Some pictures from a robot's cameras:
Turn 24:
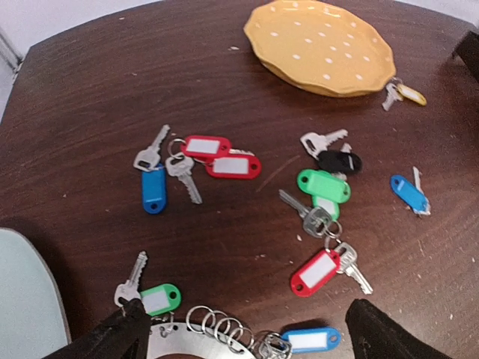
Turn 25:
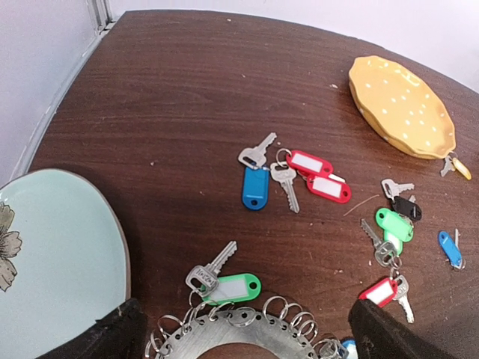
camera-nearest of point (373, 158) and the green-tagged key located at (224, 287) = green-tagged key located at (224, 287)
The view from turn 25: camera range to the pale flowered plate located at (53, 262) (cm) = 16.9
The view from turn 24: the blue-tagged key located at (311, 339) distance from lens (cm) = 17.0
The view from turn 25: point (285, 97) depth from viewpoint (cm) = 29.3
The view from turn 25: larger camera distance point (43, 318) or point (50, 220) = point (50, 220)
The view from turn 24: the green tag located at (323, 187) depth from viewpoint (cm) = 21.6
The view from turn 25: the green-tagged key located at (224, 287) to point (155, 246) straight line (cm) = 6.7
